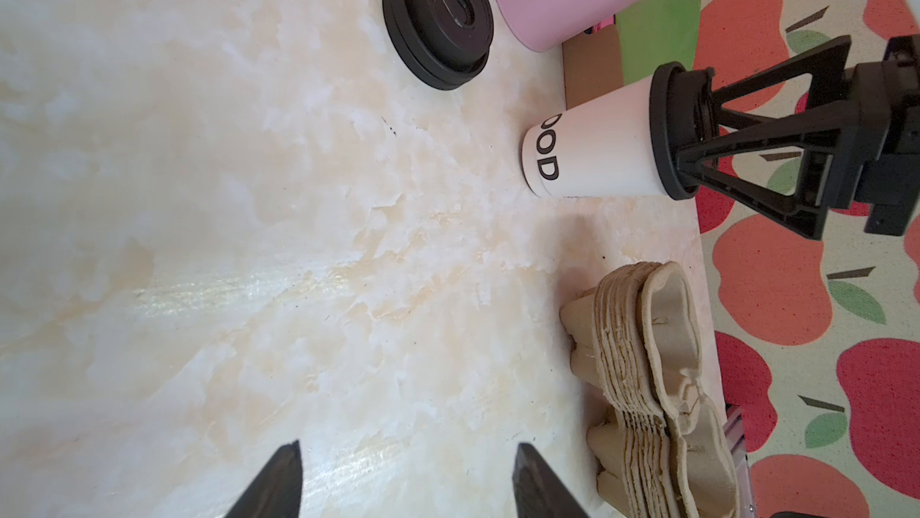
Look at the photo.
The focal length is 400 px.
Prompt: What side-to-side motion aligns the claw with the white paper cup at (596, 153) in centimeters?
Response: Right: 13.4 cm

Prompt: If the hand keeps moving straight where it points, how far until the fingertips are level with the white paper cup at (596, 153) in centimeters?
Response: 21.4 cm

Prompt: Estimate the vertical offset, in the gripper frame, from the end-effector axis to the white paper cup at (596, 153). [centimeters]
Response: Up: 1.0 cm

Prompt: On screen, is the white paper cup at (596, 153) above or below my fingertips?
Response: Above

